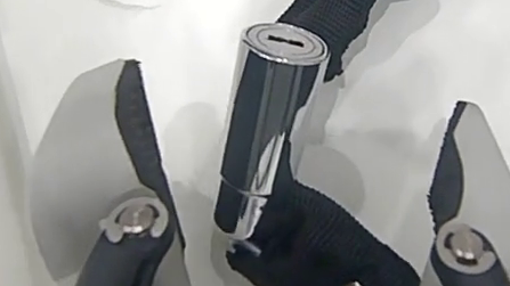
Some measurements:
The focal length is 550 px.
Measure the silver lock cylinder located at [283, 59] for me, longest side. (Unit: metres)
0.049 m

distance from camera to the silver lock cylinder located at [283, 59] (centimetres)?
11.0 cm

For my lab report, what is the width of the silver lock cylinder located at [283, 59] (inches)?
0.7 in

